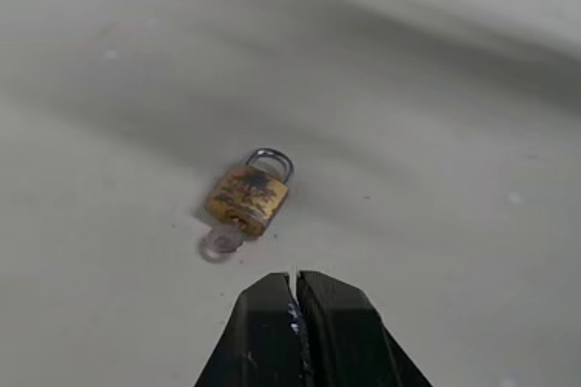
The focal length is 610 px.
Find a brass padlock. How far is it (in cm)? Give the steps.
Location: (245, 201)
Edge pixels: (219, 180), (273, 216)
Apparent span = √((273 − 219)² + (216 − 180)²) = 65 px
True span ≈ 2.4 cm
Distance from the camera = focal length × true span / apparent span = 610 × 2.4 / 65 = 22.5 cm
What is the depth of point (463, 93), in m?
0.295
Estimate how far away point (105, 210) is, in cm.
20.6
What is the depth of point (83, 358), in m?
0.170
